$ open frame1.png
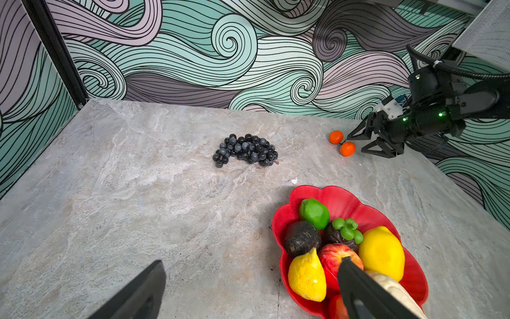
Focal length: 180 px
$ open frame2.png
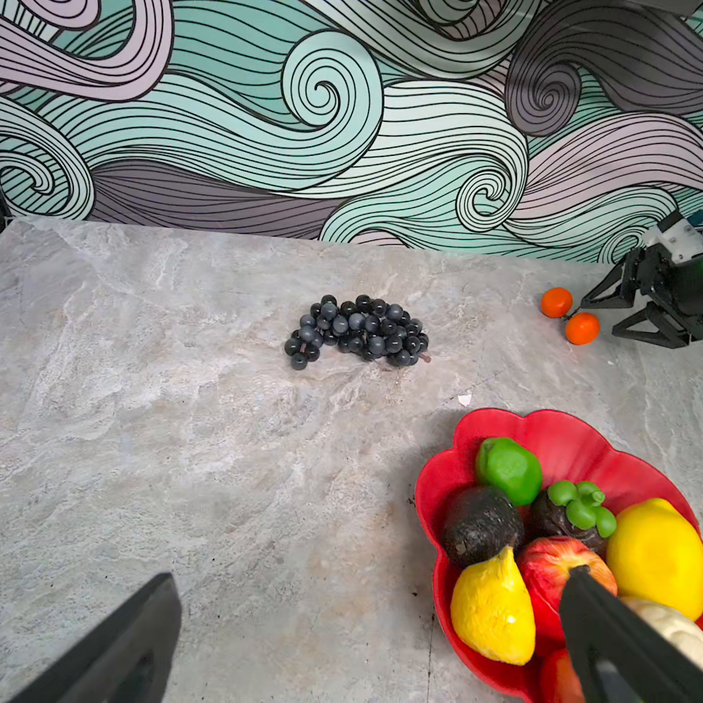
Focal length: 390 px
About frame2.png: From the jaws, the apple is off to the right as seen in the photo.
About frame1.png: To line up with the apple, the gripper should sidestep right.
